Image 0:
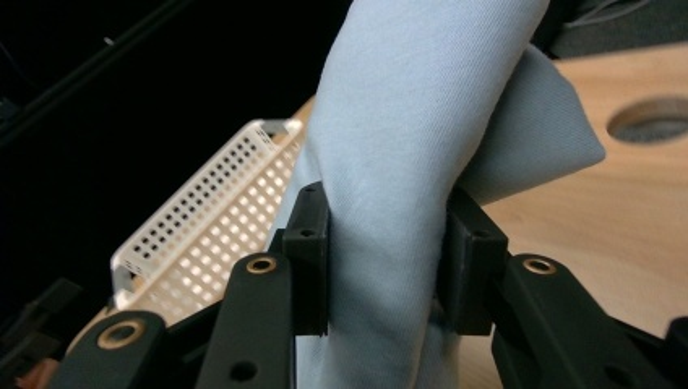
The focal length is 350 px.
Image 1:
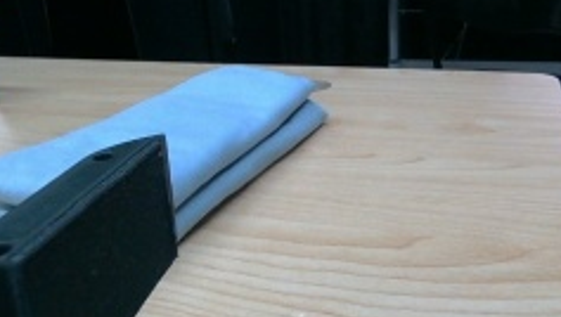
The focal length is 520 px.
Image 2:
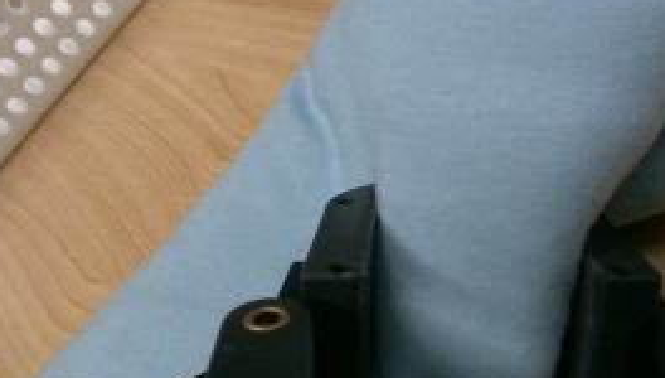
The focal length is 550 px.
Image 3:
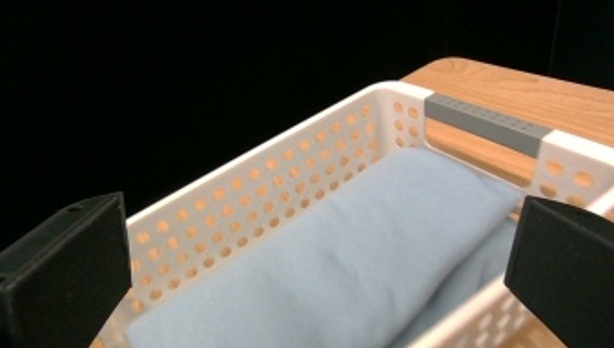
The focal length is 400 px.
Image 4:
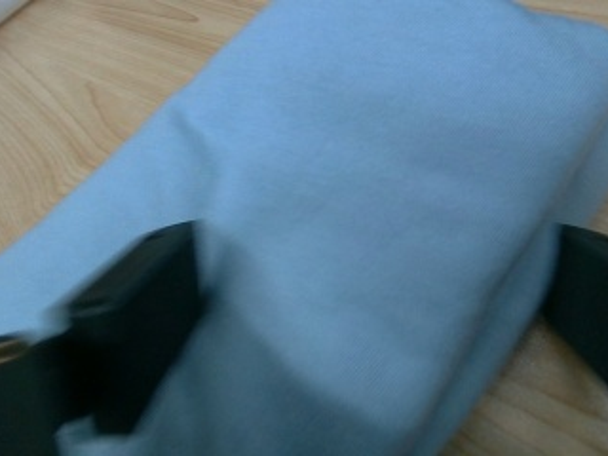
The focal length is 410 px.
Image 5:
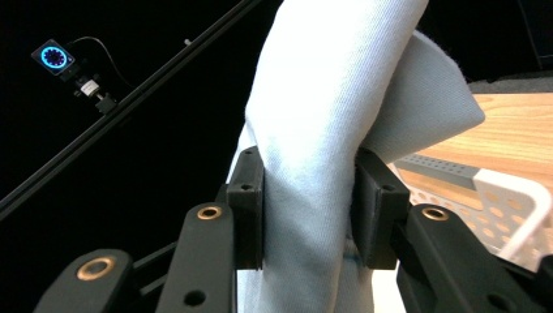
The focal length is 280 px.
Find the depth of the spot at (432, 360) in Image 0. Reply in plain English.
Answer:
Somewhere near 0.090 m.
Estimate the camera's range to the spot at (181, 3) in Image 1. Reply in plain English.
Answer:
Its depth is about 1.765 m.
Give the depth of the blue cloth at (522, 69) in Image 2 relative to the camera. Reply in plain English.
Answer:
Approximately 0.085 m.
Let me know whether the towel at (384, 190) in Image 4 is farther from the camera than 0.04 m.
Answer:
yep
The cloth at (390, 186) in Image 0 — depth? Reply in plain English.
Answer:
0.081 m from the camera.
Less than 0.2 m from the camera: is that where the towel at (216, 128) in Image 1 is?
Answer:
nope
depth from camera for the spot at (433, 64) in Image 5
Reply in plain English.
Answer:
Estimated at 0.092 m.
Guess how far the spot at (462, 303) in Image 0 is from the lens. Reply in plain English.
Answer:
0.078 m.
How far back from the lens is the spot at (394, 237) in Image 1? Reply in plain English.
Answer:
Estimated at 0.251 m.
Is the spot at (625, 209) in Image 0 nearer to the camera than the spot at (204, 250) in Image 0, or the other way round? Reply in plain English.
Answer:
The spot at (625, 209) in Image 0 is closer to the camera.
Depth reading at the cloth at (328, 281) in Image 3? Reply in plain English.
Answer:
0.207 m or so.
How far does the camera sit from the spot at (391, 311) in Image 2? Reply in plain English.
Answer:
Roughly 0.087 m from the viewpoint.
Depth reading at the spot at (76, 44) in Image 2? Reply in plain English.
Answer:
Close to 0.323 m.
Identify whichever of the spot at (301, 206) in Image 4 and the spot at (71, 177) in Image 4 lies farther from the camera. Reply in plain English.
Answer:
It would be the spot at (71, 177) in Image 4.
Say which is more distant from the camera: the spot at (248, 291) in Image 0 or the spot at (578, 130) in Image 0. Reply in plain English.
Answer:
It would be the spot at (578, 130) in Image 0.
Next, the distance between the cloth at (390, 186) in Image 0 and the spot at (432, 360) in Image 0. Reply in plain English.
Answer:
Straight line: 0.047 m.
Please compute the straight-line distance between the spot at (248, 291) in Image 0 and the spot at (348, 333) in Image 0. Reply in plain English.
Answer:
It's about 0.031 m.
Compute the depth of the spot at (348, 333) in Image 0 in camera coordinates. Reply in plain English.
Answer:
Its depth is about 0.083 m.
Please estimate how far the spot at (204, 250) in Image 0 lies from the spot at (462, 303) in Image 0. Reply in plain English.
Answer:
It comes to 0.327 m.
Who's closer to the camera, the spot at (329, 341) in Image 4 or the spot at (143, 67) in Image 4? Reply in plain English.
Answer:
The spot at (329, 341) in Image 4 is nearer the lens.
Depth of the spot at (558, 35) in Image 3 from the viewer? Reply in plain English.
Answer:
1.249 m, roughly.
